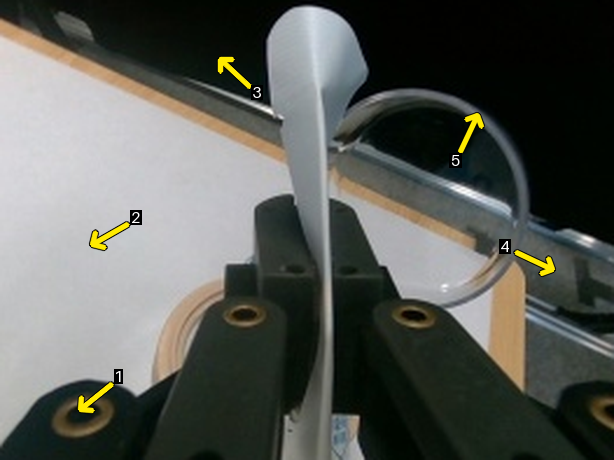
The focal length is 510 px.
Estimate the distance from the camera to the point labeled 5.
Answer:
16.5 centimeters
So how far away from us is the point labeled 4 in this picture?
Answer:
148.0 centimeters
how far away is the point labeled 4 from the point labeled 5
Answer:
146.7 centimeters
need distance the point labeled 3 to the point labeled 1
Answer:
139.9 centimeters
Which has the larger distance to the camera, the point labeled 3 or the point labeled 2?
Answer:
The point labeled 3
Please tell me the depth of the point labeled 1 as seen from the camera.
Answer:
5.9 centimeters
